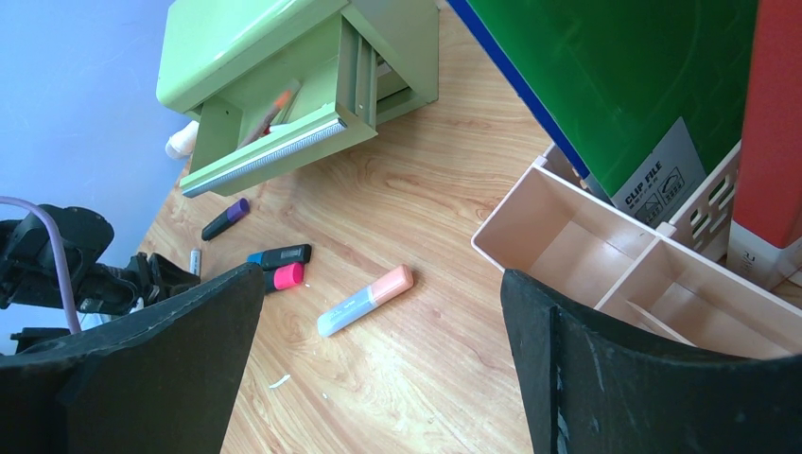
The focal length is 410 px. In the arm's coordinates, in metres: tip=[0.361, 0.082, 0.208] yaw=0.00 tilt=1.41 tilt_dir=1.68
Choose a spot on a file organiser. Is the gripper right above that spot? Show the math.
File organiser: pixel (586, 247)
Spot straight below the gripper: (538, 357)
Offset right in the picture ≈ 0.048 m
Offset up in the picture ≈ 0.073 m
Picture right, in the arm's axes = (cos(yaw), sin(yaw)) = (cos(0.00), sin(0.00)) = (1.000, 0.000)
Picture up, in the arm's axes = (-sin(yaw), cos(yaw)) = (0.000, 1.000)
Move = offset right × picture right + offset up × picture up = 0.048 × (1.000, 0.000) + 0.073 × (0.000, 1.000) = (0.048, 0.073) m
Goal = tip + move = (0.361, 0.082) + (0.048, 0.073) = (0.409, 0.155) m
Distance to move = √(0.048² + 0.073²) = 0.087 m
Lined up (within 0.02 m)? 0.087 ≥ 0.02, so no
